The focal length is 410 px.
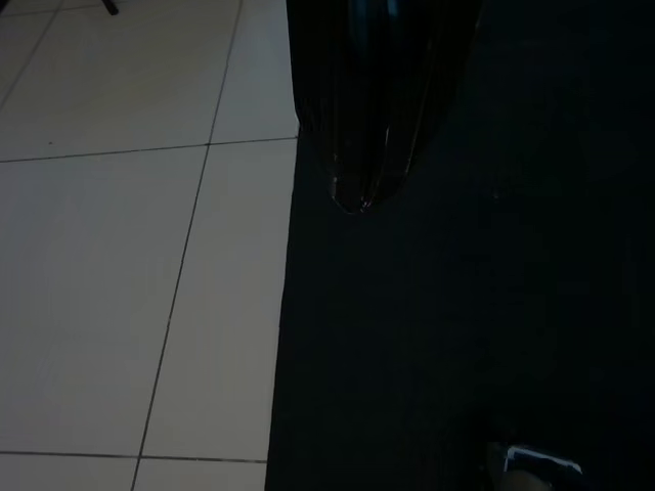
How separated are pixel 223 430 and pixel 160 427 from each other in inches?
4.10

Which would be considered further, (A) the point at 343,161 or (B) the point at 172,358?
(B) the point at 172,358

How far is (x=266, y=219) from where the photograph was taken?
2.537 feet

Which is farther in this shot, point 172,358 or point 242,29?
point 242,29

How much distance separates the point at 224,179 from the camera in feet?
2.737

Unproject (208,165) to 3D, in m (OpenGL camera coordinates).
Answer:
(-0.253, 0.186, -0.857)

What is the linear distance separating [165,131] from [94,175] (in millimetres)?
181

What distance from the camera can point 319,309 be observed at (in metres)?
0.652

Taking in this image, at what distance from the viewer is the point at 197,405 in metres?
0.625

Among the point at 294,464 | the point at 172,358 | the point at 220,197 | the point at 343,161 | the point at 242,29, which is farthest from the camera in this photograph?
the point at 242,29

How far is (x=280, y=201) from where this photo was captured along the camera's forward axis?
2.584 feet

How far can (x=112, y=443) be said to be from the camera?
61.9cm

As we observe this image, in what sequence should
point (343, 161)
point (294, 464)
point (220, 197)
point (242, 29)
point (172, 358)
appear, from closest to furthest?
point (343, 161) < point (294, 464) < point (172, 358) < point (220, 197) < point (242, 29)

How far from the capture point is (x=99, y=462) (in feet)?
1.995

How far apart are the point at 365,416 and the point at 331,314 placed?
16.1 cm

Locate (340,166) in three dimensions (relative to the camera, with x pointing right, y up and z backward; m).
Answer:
(0.003, 0.017, -0.081)

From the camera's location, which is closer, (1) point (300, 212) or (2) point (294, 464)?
(2) point (294, 464)

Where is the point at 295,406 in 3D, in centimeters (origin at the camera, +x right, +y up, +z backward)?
(-4.7, -22.3, -58.8)

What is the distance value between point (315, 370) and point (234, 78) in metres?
0.727

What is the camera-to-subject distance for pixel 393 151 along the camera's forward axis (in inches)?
3.02

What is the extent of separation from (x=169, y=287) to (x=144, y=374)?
156 mm

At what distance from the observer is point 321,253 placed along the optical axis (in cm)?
70.0

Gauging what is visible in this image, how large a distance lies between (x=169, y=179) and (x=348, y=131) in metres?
0.862
